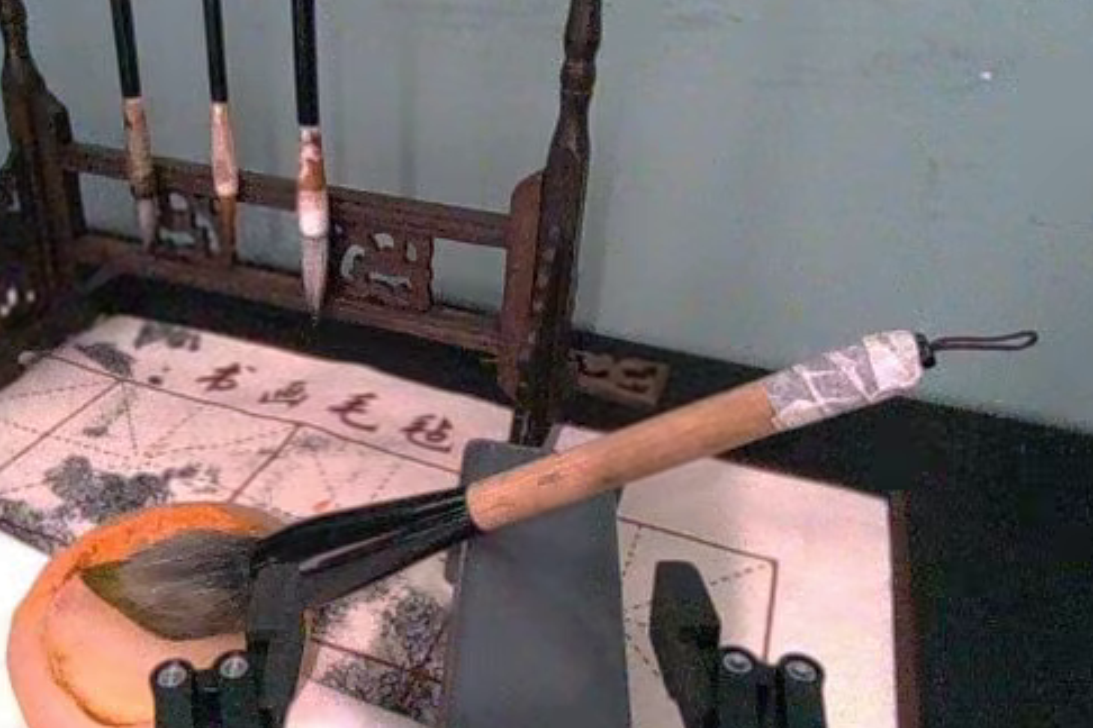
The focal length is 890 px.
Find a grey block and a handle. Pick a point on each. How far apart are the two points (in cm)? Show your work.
Grey block: at (536, 679), depth ≈ 21.2 cm
Handle: at (860, 376), depth ≈ 19.3 cm
Gap in the image plane ≈ 10.1 cm
Depth gap = 21.2 - 19.3 = 1.9 cm
Total distance = √(gap in the image plane² + depth gap²) = √(10.1² + 1.9²) = 10.3 cm
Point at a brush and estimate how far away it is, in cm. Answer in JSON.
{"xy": [185, 585], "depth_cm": 26.3}
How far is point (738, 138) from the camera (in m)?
0.409
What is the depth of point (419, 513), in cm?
23.8
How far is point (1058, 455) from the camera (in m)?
0.389
